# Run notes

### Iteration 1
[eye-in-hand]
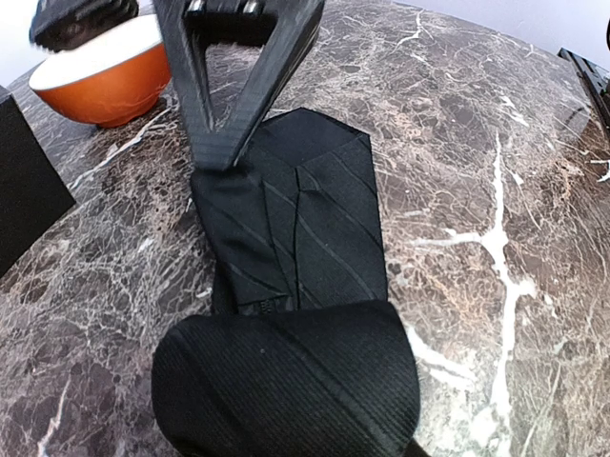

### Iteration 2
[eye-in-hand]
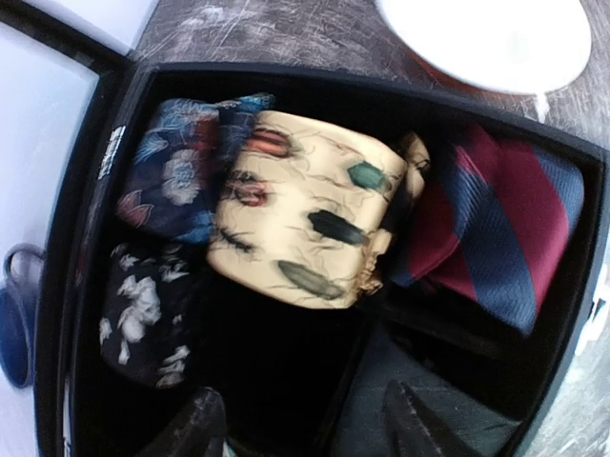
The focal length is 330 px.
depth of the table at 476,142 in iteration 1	0.18m
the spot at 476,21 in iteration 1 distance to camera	0.42m
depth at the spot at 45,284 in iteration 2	0.16m
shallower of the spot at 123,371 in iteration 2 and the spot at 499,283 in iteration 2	the spot at 499,283 in iteration 2
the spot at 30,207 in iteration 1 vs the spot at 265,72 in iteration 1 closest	the spot at 265,72 in iteration 1
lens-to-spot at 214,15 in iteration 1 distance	0.10m
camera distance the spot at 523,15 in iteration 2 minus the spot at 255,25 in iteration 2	-0.09m
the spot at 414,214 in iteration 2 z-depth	0.12m
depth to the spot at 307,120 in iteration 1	0.19m
